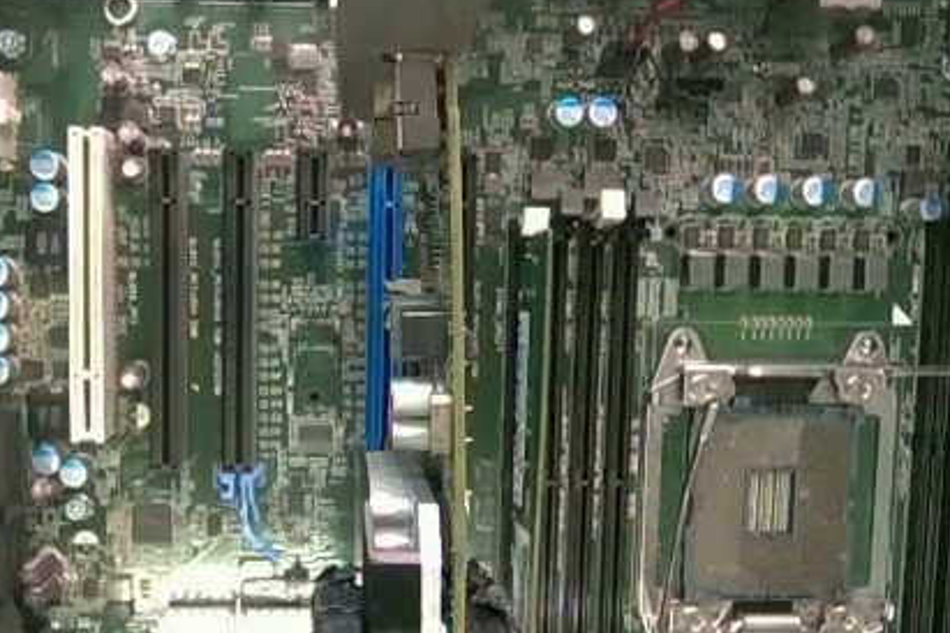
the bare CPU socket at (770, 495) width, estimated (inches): 1.9
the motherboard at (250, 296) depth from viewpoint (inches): 10.2
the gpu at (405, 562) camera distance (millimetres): 133
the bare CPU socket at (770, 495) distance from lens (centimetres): 26.9
